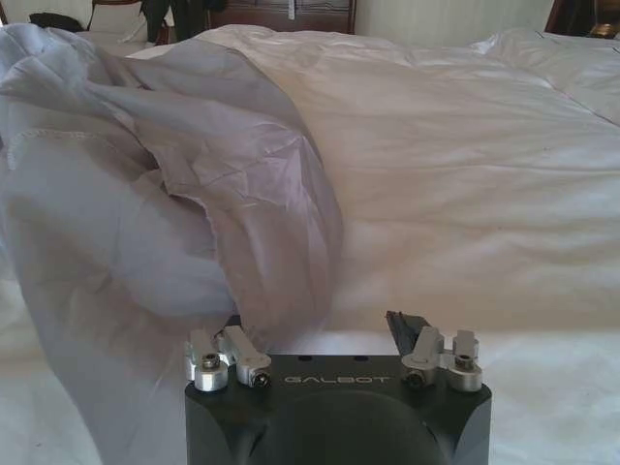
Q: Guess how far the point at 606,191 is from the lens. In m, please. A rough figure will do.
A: 0.38
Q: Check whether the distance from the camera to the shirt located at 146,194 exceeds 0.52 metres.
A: Nope.
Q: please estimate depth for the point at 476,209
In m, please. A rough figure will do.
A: 0.35
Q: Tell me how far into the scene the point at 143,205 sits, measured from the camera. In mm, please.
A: 241
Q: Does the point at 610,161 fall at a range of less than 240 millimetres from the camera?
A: Nope.
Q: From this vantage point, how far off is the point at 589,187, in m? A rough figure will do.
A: 0.39
